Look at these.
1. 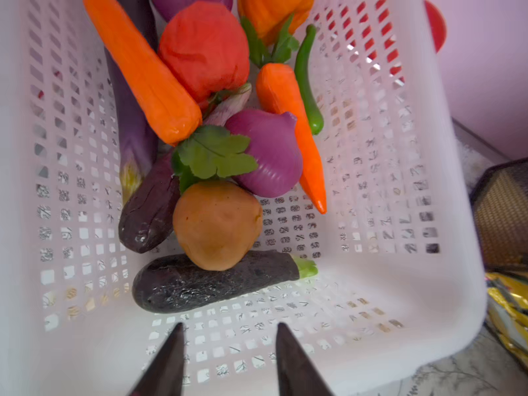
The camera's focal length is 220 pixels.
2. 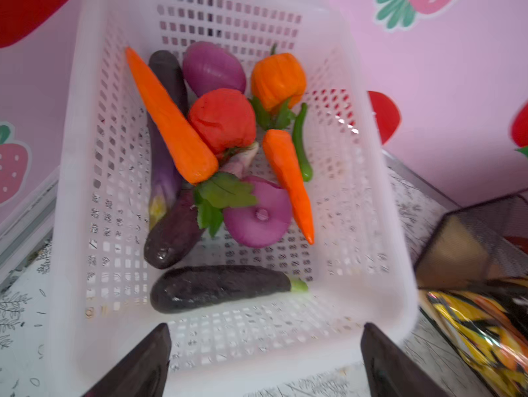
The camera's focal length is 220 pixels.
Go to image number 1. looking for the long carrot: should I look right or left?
left
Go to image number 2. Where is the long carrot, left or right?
left
